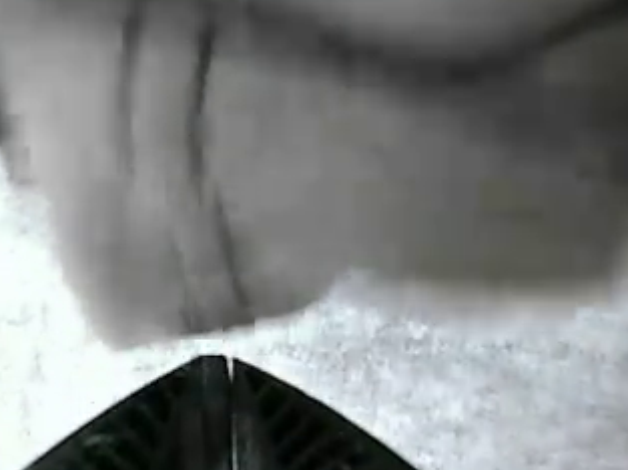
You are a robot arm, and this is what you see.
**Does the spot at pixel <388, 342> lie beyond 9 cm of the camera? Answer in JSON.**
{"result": true}

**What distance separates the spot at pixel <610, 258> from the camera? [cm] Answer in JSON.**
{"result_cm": 15.3}

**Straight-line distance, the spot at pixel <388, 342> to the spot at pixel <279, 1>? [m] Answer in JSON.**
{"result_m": 0.070}

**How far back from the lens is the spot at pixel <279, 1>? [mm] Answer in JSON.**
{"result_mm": 120}

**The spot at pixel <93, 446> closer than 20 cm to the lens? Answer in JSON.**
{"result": true}

